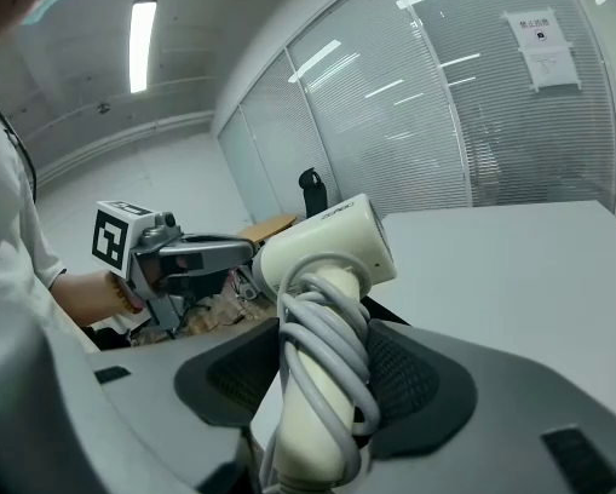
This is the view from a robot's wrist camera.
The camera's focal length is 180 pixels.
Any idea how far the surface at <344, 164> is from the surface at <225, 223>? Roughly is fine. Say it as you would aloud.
two hundred thirty-five centimetres

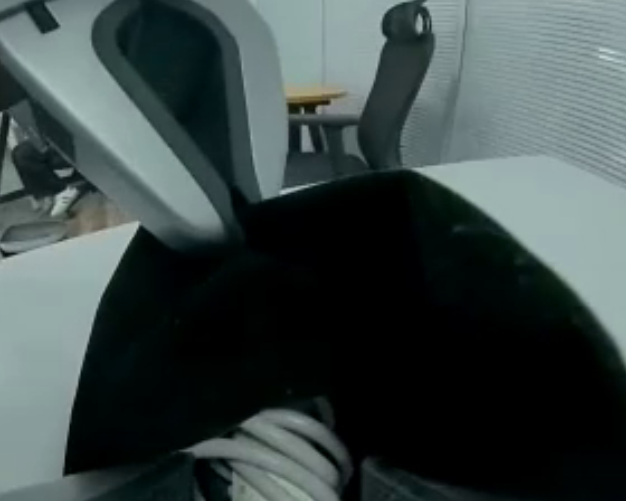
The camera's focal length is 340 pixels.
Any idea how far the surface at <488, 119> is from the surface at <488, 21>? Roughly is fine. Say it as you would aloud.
thirty-seven centimetres

